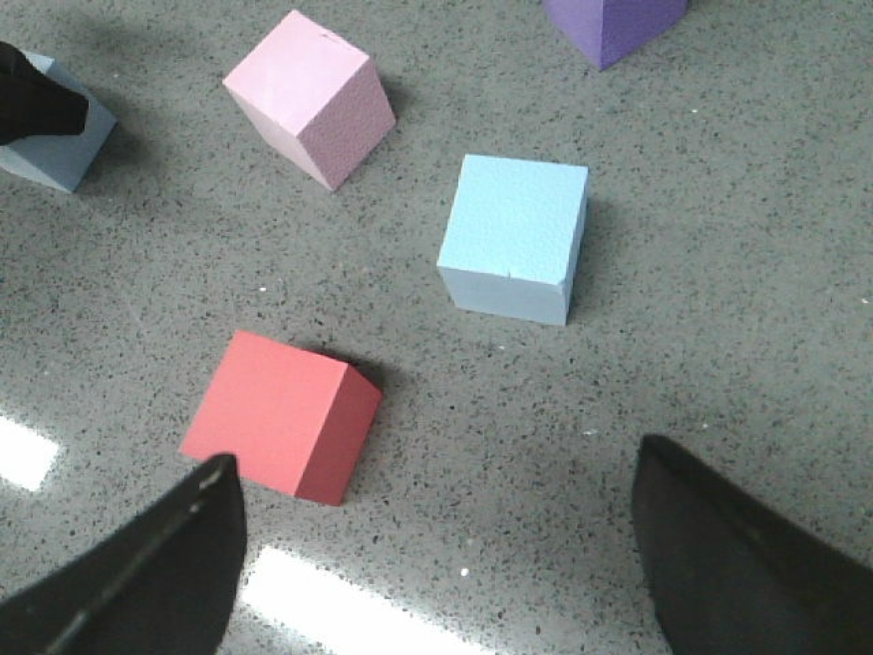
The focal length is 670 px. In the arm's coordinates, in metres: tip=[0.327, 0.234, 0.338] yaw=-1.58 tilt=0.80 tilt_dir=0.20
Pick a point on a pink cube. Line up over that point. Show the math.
Pink cube: pixel (310, 92)
Where the gripper would land: (549, 566)
Offset right in the image ≈ -0.100 m
Offset up in the image ≈ 0.236 m
Image right, in the arm's axes = (cos(yaw), sin(yaw)) = (cos(-1.58), sin(-1.58)) = (-0.009, -1.000)
Image up, in the arm's axes = (-sin(yaw), cos(yaw)) = (1.000, -0.009)
Move = offset right * image right + offset up * image up = -0.100 * (-0.009, -1.000) + 0.236 * (1.000, -0.009) = (0.237, 0.098) m
Goal = tip + move = (0.327, 0.234) + (0.237, 0.098) = (0.564, 0.332) m
Distance to move = sqrt(0.237^2 + 0.098^2) = 0.256 m
Lined up before moving (within 0.02 m)? 0.256 >= 0.02, so no
